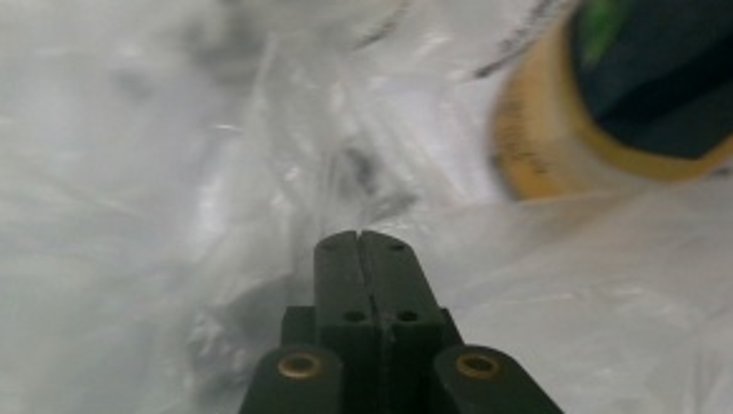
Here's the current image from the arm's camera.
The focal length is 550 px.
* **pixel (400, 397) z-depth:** 7 centimetres
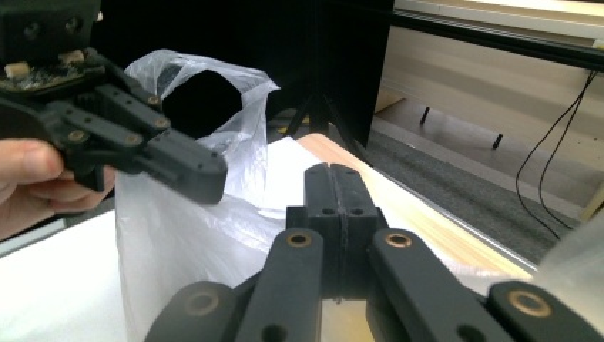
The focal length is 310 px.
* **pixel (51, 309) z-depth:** 38 centimetres
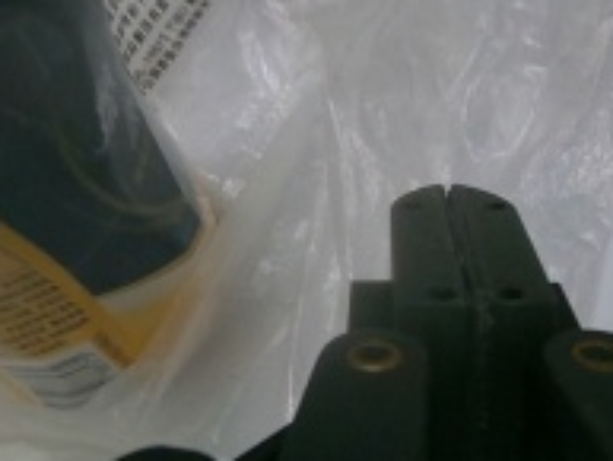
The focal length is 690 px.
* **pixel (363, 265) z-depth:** 17 centimetres
